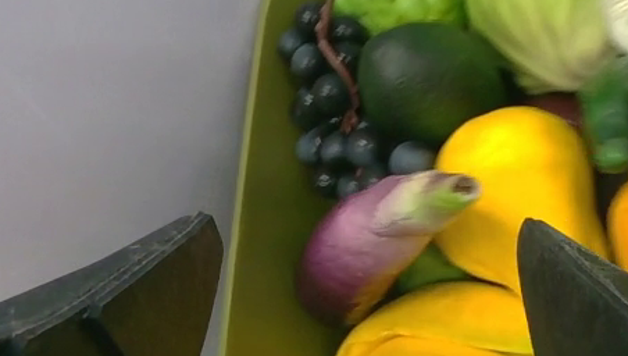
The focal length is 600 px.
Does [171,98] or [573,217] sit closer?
[573,217]

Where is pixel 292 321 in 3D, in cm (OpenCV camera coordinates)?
(-1.0, 7.2, 30.7)

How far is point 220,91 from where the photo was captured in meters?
0.32

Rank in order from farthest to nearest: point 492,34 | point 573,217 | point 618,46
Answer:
point 492,34 → point 618,46 → point 573,217

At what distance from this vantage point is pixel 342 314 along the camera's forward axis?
27.8 centimetres

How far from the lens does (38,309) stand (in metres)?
0.09

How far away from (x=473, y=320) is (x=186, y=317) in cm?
14.1

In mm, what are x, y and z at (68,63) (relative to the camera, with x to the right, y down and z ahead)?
(-99, -47, 258)

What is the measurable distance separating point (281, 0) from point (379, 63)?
91mm

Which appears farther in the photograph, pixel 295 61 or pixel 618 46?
pixel 295 61

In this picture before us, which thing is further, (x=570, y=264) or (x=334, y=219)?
(x=334, y=219)

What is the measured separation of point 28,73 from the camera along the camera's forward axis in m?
0.25

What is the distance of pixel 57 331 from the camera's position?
0.277 ft

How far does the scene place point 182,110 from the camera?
302 millimetres

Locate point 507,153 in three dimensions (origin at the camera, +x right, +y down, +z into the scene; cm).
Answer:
(7.4, -0.9, 22.2)

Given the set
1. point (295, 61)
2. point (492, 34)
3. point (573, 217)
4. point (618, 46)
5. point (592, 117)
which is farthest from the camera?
point (295, 61)

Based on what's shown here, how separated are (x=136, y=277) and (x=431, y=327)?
164 millimetres

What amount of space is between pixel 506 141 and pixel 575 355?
0.451 ft

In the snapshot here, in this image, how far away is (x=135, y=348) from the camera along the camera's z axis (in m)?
0.11

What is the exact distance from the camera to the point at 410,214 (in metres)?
0.18

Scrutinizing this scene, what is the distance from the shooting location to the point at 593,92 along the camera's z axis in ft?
0.67

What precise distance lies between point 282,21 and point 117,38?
8.6 cm
